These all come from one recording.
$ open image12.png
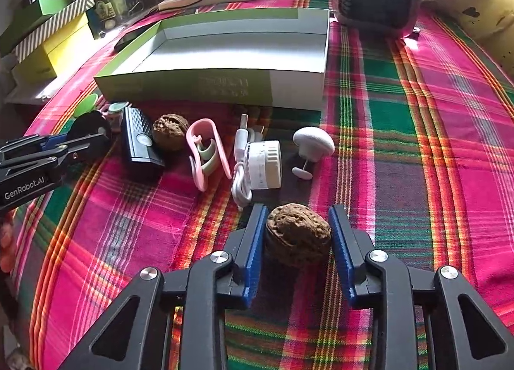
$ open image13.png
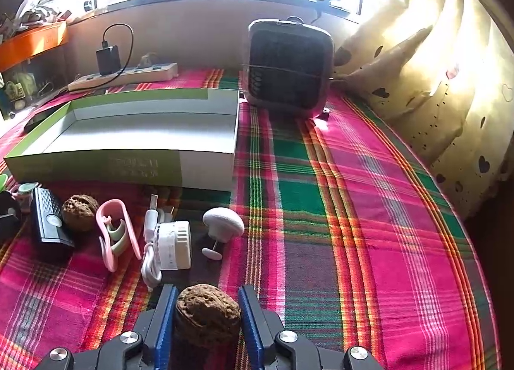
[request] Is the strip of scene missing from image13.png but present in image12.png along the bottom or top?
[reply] bottom
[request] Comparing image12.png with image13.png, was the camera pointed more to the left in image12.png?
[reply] yes
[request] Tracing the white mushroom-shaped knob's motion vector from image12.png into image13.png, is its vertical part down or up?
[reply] down
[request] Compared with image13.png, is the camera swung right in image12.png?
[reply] no
